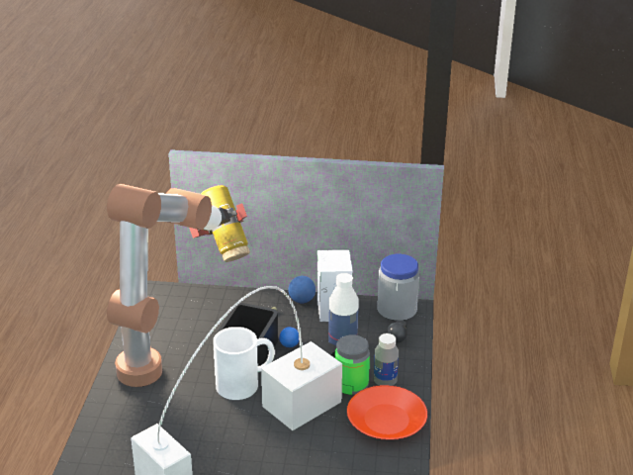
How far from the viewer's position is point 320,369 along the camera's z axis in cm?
184.9

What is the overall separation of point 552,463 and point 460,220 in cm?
133.9

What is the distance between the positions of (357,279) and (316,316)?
0.492 meters

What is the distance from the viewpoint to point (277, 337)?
2059mm

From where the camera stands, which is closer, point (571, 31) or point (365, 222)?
point (365, 222)

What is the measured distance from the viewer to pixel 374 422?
6.117 ft

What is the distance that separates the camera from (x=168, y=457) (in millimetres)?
1669

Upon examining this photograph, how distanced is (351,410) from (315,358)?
0.112 meters

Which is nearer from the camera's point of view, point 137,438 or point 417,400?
point 137,438

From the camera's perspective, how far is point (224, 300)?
7.164ft

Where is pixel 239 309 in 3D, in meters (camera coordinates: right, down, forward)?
(-0.151, 0.141, 2.061)

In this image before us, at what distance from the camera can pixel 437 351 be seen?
3404 millimetres

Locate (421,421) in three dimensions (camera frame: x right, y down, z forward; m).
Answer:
(0.185, 0.323, 1.846)

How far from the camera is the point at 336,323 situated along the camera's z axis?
198.7 cm

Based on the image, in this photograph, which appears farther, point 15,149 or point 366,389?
point 15,149

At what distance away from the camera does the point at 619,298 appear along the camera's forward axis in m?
3.665

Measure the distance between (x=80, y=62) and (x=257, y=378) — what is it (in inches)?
150.79
